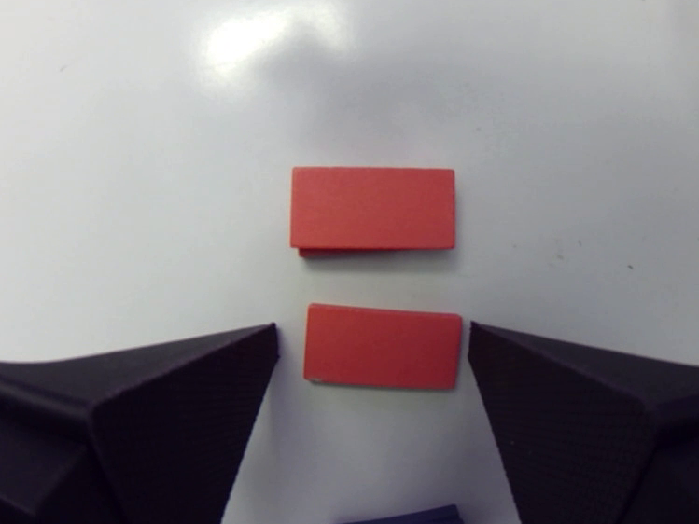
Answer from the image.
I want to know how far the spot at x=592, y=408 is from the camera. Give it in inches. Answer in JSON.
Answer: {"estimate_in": 2.4}
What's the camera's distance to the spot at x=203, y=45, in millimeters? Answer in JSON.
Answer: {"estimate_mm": 115}
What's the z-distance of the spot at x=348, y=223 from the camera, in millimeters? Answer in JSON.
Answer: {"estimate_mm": 106}
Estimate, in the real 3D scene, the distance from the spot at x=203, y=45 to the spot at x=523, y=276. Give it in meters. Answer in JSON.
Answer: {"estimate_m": 0.121}
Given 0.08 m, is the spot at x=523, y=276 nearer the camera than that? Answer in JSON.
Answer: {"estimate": false}
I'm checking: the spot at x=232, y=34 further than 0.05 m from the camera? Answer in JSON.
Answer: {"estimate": true}
